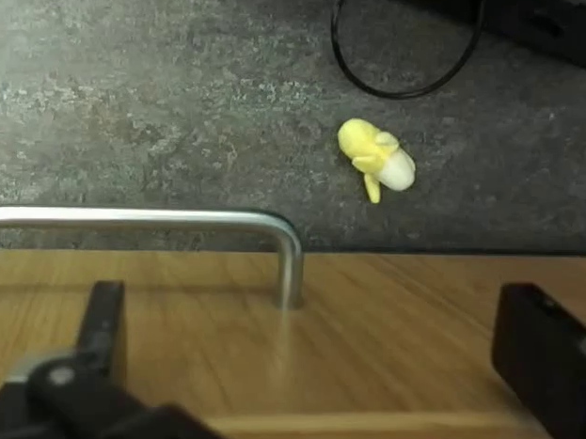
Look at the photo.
Could you check which is nearer to the camera, the surface at (508, 315) or the surface at (531, 85)? the surface at (508, 315)
Camera distance of the surface at (173, 153)? 36.5 inches
Tell me how far into the scene the surface at (128, 119) sits, measured from the camera. 35.5 inches
Give me the depth of the surface at (384, 155). 38.0 inches
What's the camera's distance to the surface at (335, 188)? 39.3 inches
